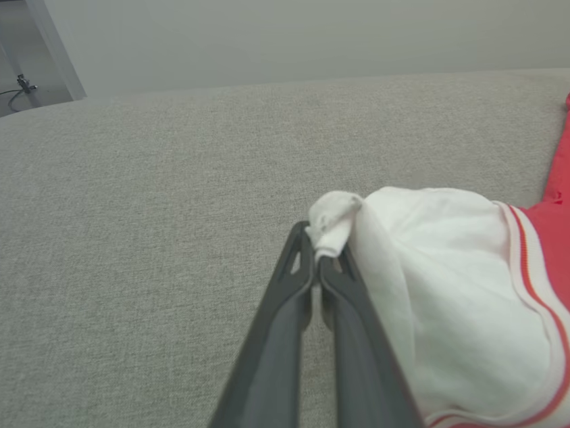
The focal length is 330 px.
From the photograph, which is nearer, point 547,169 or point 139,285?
point 139,285

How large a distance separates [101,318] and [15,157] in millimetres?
205

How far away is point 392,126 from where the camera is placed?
284 mm

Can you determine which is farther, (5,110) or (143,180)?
(5,110)

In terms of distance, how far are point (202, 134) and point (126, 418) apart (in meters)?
0.213

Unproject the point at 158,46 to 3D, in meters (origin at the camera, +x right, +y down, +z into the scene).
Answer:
(-0.209, -0.278, 0.549)

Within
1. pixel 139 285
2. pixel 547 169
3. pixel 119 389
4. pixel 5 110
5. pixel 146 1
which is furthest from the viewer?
pixel 5 110

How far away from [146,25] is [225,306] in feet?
1.736

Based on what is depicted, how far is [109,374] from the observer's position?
0.517 feet

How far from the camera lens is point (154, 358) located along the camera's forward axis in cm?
16.1

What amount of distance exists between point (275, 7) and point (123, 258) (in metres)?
0.469

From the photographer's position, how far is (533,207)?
20.5cm

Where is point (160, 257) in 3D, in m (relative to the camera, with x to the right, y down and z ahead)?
(-0.073, 0.026, 0.200)

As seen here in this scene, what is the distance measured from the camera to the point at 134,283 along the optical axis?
18.9 cm

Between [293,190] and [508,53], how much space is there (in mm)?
603

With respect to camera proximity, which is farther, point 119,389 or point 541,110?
point 541,110

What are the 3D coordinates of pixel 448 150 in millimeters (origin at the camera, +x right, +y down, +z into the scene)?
(131, -51, 256)

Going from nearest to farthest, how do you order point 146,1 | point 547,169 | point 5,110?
1. point 547,169
2. point 146,1
3. point 5,110

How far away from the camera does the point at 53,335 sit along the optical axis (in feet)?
0.565

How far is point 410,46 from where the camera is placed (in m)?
0.552

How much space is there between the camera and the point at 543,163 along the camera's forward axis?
24.1 cm

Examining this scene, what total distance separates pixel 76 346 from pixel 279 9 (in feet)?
1.715

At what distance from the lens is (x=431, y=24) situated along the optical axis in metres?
0.530
